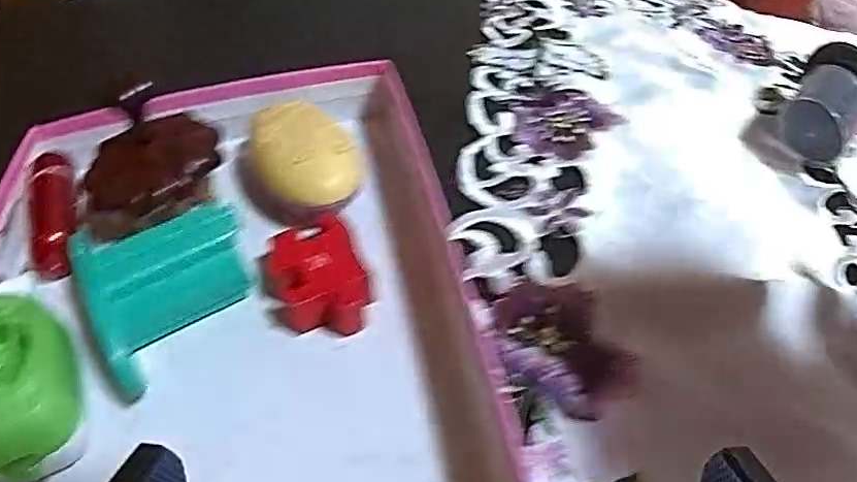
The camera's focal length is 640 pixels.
If the photo were rotated 180 degrees, which side of the red block at (315,278) would the small red cylinder at (48,204) be on, right or left? Answer: right
Which half of the picture (right or left) would you mask so that the small red cylinder at (48,204) stays visible? Answer: right
